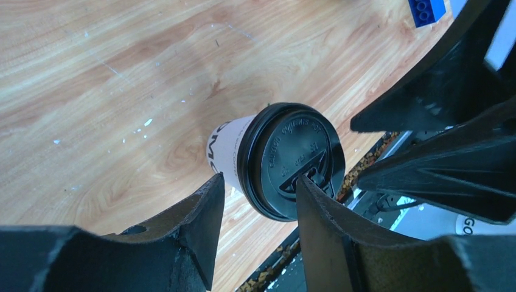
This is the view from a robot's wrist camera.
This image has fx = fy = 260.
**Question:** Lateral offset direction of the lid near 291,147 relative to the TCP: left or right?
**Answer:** Right.

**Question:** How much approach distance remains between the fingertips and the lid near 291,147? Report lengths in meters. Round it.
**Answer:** Around 0.03 m.

